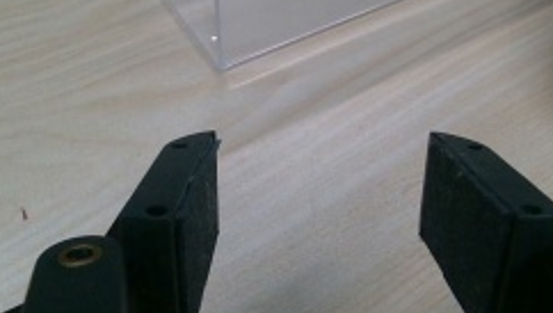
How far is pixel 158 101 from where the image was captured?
0.545 ft

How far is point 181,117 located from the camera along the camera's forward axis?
16.3cm

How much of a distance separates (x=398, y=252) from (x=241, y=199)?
0.048 metres

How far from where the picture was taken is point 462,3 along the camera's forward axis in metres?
0.203

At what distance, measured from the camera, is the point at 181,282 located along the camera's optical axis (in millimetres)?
77

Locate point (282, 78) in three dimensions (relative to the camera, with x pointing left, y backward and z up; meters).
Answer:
(-0.002, -0.175, 0.027)

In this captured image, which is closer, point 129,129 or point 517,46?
point 129,129

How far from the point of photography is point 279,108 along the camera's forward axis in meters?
0.167

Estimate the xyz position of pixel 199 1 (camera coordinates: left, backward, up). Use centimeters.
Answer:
(2.9, -19.3, 5.9)

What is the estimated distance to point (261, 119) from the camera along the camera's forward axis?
6.46 inches

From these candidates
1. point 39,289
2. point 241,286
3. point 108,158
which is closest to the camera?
point 39,289

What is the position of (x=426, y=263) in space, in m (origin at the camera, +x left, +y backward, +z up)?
(-0.042, -0.138, -0.030)

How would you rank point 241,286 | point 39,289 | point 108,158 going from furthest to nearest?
point 108,158 > point 241,286 > point 39,289

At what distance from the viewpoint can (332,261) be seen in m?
0.137

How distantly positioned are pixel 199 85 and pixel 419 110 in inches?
2.97

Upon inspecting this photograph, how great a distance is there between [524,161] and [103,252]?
0.138 m

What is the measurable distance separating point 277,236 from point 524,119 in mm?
97

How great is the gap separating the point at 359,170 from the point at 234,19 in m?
0.061

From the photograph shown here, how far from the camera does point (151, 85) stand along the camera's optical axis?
170 mm

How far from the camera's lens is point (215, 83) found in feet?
0.565

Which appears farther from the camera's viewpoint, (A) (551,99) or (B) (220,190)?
(A) (551,99)

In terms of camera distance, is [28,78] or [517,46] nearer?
[28,78]
